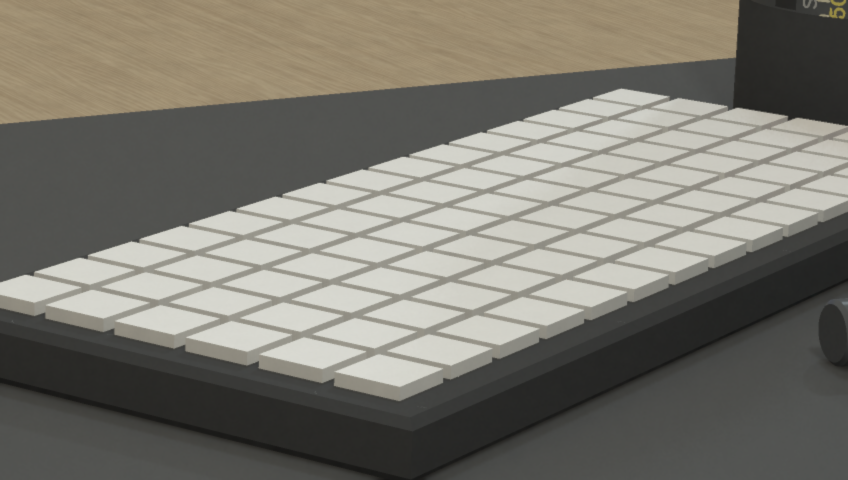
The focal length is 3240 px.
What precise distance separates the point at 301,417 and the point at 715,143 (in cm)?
25.2

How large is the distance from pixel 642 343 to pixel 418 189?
0.114 metres

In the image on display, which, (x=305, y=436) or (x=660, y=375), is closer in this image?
(x=305, y=436)

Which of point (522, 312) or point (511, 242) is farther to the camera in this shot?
point (511, 242)

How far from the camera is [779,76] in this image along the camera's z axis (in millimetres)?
946

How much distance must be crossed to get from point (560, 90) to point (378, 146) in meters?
0.103

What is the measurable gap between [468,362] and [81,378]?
0.271 feet

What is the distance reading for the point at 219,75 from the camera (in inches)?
191.37

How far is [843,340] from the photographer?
2.387 feet

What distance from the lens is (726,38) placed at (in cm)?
528.3

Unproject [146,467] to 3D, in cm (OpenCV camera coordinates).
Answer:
(-5.6, 4.6, 64.9)

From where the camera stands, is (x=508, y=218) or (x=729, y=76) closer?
(x=508, y=218)

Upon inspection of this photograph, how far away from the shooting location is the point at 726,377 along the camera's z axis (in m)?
0.722

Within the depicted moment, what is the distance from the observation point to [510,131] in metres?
0.878

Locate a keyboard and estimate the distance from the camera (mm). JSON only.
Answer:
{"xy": [448, 284], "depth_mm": 726}

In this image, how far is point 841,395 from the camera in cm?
71.2

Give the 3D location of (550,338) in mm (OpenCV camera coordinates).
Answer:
(27, 21, 698)

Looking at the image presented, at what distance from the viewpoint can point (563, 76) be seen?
1035 millimetres
